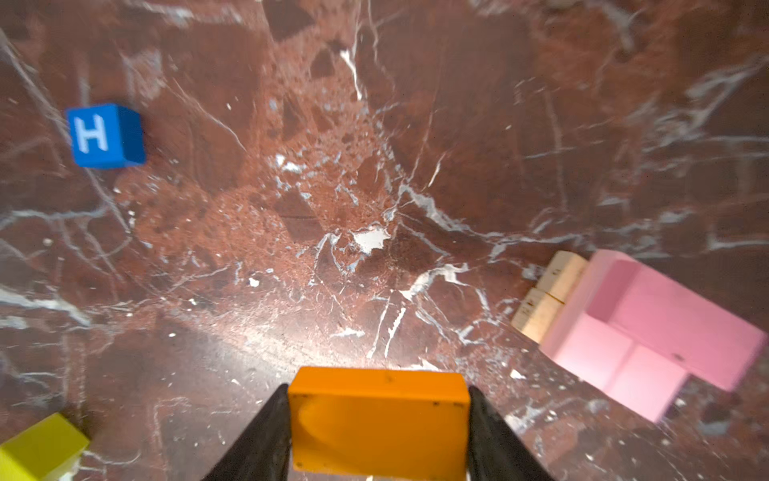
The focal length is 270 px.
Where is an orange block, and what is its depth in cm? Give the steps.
Position in the image: (375, 421)
Opposite edges: (290, 420), (467, 427)
Apparent span = sqrt((467 - 290)^2 + (427 - 420)^2) = 177 px
Actual span ≈ 5.5 cm
Distance = focal length * actual span / apparent span = 270 * 5.5 / 177 = 8.4 cm
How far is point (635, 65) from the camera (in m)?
0.151
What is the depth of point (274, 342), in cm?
17.3
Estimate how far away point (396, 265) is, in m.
0.166
